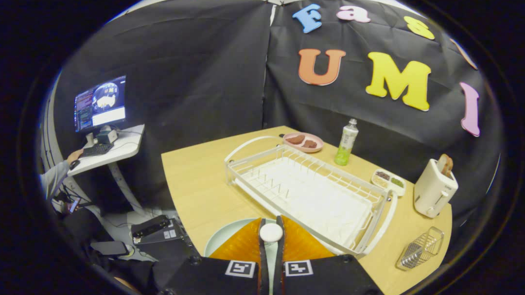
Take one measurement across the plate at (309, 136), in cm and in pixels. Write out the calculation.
True size: about 20.1 cm
Edge pixels: (283, 137), (322, 146)
Size in the image = sqrt((322 - 283)^2 + (146 - 137)^2) = 40 px
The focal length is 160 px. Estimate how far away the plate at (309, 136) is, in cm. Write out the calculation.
Depth = focal length * true size / size in the image = 160 * 20.1 / 40 = 80.4 cm
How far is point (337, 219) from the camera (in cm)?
32.8
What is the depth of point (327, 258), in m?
0.062
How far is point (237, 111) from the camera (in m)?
1.023
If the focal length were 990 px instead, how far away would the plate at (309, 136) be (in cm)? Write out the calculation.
Depth = focal length * true size / size in the image = 990 * 20.1 / 40 = 497.5 cm
